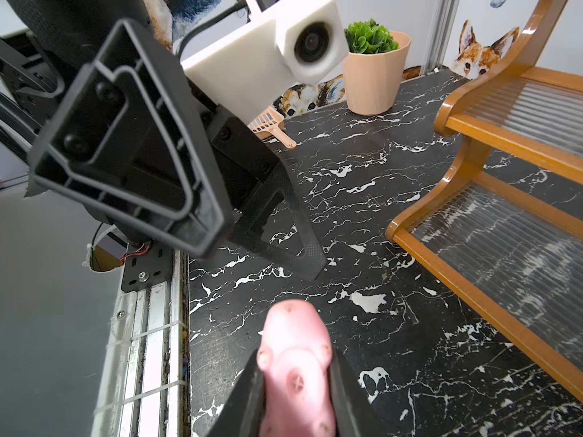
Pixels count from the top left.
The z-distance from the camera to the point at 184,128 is 7.1 cm.
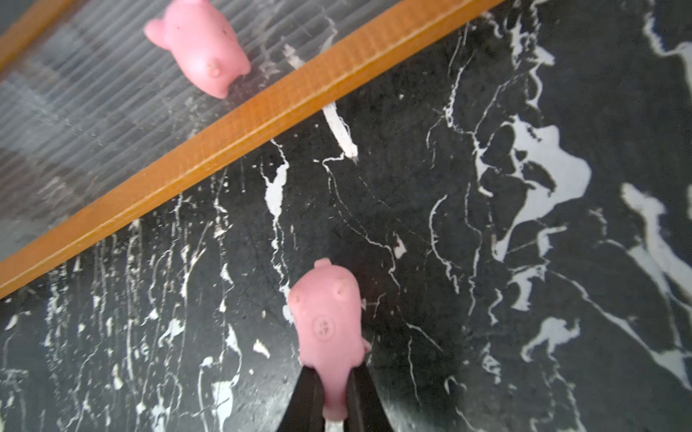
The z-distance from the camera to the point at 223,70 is 11.1 cm.
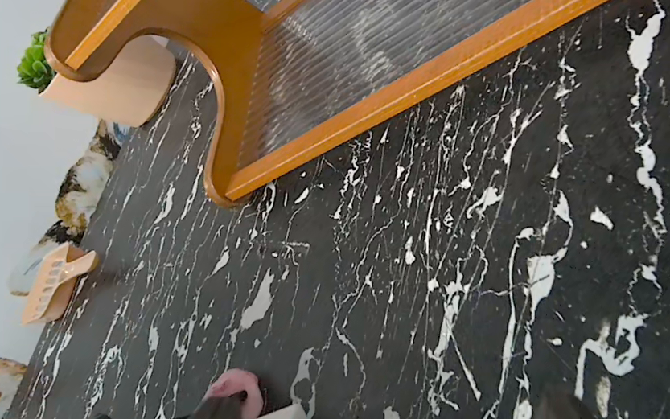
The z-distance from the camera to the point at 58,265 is 74.7 cm.
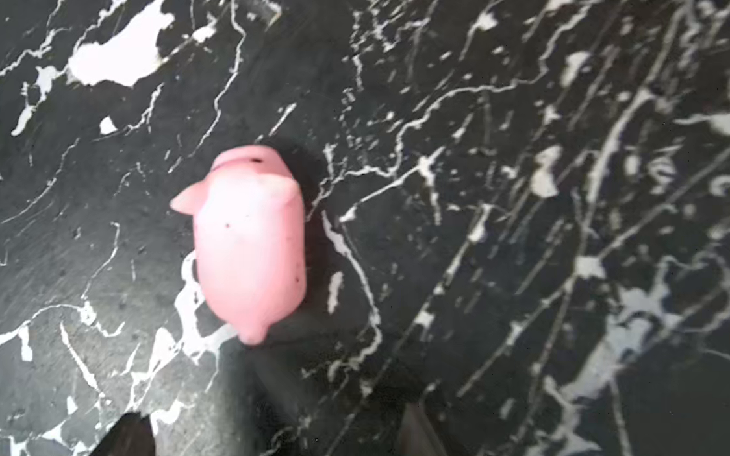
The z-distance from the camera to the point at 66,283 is 12.5 cm.
